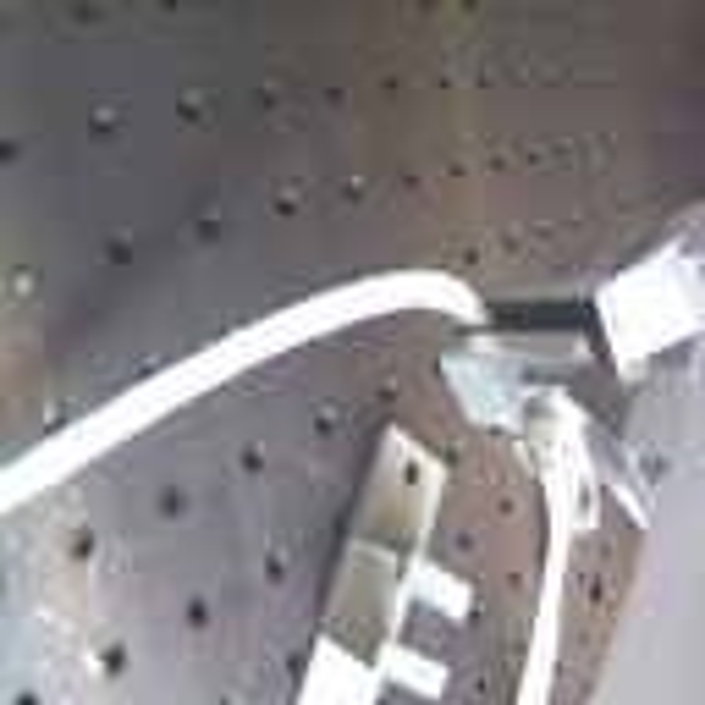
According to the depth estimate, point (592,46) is 26.7cm from the camera.
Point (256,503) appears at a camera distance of 15.3cm.
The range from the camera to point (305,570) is 16.2cm.
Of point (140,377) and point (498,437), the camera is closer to point (140,377).
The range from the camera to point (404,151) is 18.7cm.
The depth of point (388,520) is 17.6cm.
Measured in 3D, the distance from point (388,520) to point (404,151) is 9.0cm.
